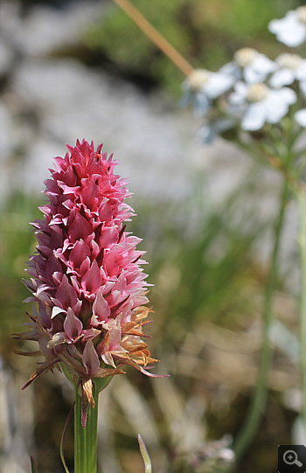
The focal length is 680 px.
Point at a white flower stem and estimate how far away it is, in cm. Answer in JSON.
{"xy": [266, 344], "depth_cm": 13.0}
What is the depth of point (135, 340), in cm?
7.5
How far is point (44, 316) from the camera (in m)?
0.074
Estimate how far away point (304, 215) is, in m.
0.121
